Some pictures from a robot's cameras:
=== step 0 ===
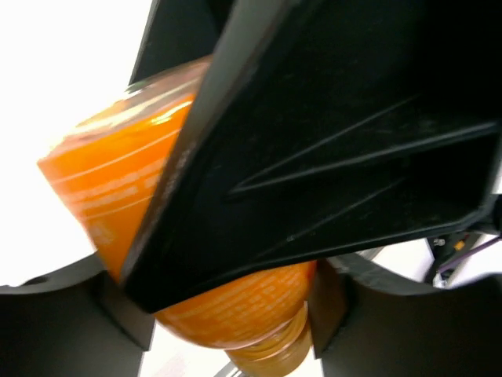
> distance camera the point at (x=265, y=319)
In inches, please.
Roughly 3.6 inches.
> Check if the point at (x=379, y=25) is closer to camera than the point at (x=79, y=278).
Yes.
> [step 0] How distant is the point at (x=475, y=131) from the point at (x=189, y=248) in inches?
2.4 inches
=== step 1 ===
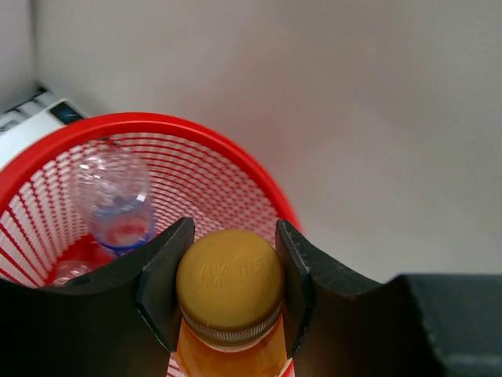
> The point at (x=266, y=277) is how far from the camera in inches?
Looks like 4.1 inches.
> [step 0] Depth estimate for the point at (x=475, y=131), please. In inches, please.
Depth: 2.3 inches.
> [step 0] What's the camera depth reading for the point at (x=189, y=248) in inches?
About 2.6 inches from the camera.
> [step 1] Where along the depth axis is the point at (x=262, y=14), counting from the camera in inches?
The point at (x=262, y=14) sits about 11.1 inches away.
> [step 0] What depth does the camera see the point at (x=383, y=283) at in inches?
It's 2.8 inches away.
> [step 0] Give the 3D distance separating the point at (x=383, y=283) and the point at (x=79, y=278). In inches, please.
approx 3.0 inches
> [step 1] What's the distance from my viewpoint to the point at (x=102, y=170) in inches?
Roughly 10.6 inches.
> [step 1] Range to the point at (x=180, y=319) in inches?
Somewhere near 4.7 inches.
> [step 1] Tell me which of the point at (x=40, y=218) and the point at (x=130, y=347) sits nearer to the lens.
It looks like the point at (x=130, y=347) is nearer.
